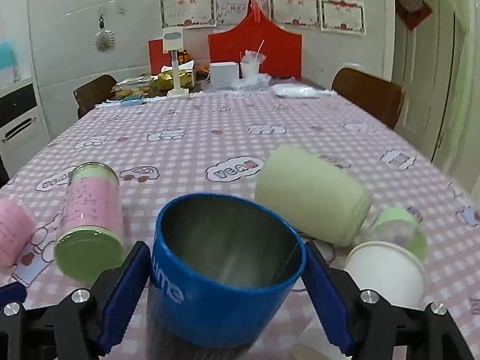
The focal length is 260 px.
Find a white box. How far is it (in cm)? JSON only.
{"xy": [223, 74], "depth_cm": 87.5}
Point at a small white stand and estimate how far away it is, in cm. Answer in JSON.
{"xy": [175, 68], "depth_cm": 77.4}
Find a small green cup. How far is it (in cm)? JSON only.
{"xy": [399, 225], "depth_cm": 18.3}
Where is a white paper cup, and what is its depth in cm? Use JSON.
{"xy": [387, 273], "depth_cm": 13.1}
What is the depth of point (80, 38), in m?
1.09
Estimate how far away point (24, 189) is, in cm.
35.9
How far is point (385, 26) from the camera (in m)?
1.08
